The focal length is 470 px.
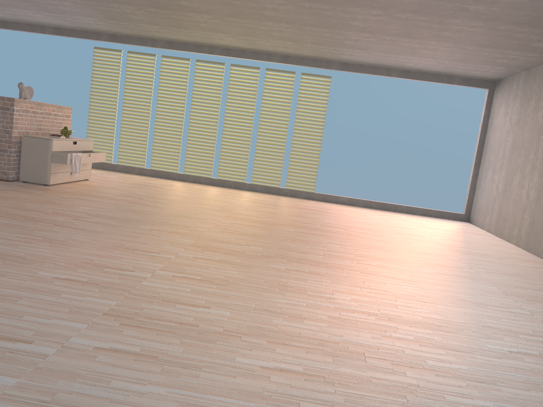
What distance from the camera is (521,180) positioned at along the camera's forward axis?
6.51m

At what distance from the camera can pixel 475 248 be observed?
574 cm

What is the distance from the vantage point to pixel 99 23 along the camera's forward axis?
25.3 feet

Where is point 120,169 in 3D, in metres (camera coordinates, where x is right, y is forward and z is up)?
(-2.83, 8.81, 0.63)

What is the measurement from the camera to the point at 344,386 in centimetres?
196

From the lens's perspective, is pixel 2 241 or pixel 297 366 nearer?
pixel 297 366

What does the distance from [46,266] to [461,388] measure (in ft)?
8.04

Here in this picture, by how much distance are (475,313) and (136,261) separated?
2.36m

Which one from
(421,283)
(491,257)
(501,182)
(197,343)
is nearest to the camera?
(197,343)

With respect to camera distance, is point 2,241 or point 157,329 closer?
point 157,329

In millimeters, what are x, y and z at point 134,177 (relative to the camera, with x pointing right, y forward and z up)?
(-2400, 8264, 452)

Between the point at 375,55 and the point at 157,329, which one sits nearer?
the point at 157,329

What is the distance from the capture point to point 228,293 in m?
2.90

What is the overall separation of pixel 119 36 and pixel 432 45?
5.49m

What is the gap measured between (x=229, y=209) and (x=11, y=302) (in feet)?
13.0

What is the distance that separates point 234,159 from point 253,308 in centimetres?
612

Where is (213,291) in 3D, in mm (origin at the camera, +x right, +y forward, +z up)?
(-357, 2916, -544)

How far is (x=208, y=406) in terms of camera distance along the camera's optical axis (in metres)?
1.69

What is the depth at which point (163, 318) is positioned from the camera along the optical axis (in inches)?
94.6

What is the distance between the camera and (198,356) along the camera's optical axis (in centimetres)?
205

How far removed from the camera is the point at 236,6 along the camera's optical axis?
5548mm

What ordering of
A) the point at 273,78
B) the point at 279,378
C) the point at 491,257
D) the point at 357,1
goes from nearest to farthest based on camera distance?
1. the point at 279,378
2. the point at 357,1
3. the point at 491,257
4. the point at 273,78

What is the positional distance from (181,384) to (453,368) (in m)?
1.32
